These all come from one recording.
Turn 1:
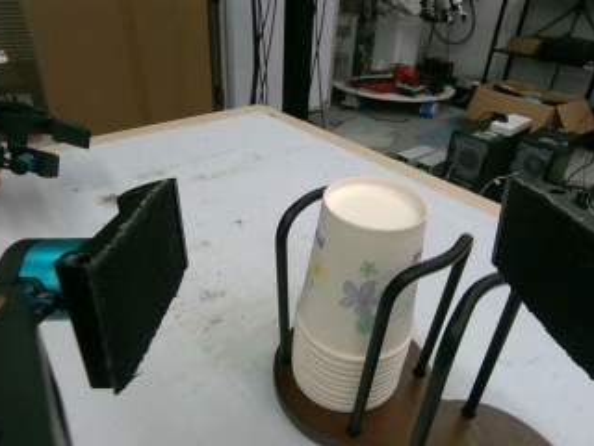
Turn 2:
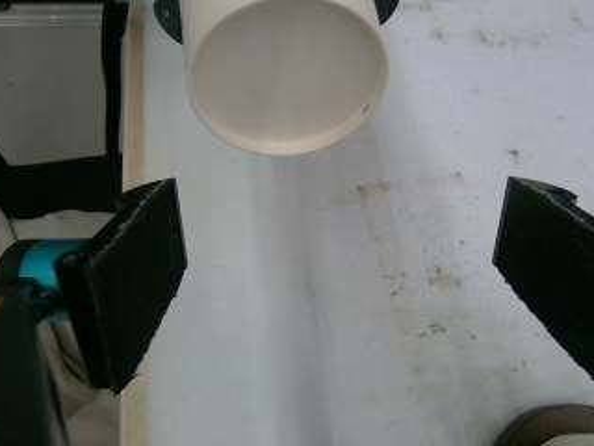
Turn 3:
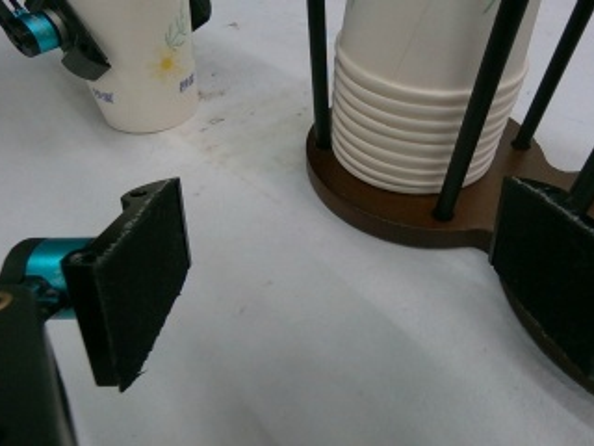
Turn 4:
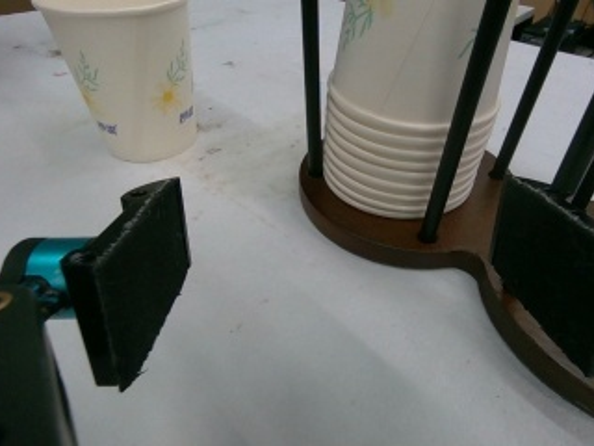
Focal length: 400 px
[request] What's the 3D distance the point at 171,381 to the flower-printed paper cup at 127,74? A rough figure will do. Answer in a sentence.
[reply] That's roughly 14 cm.
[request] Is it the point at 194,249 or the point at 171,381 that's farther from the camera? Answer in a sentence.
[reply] The point at 194,249 is more distant.
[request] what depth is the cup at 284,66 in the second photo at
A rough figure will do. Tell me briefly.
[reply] Somewhere near 10 cm.
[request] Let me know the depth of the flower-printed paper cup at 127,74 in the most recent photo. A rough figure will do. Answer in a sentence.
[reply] I'd say 19 cm.
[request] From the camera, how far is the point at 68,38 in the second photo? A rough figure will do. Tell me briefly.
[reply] 125 cm from the camera.
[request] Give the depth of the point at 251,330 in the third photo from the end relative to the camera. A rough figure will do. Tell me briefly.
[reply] Roughly 23 cm from the viewpoint.
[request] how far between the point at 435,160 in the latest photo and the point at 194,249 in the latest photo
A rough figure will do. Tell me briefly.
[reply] roughly 11 cm
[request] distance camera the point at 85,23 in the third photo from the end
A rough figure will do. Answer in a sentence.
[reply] Its depth is about 128 cm.
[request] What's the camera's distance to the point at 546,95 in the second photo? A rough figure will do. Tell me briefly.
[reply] Maybe 31 cm.
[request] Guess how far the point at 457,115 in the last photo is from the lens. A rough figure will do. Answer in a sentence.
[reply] It's 13 cm away.
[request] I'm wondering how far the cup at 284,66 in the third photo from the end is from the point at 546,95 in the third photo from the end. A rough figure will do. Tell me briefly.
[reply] Roughly 30 cm in a straight line.
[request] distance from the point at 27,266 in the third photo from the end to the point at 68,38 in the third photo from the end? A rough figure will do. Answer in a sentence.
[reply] That's roughly 146 cm.
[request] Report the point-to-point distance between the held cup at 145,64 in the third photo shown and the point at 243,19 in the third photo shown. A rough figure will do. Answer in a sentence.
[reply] It comes to 18 cm.
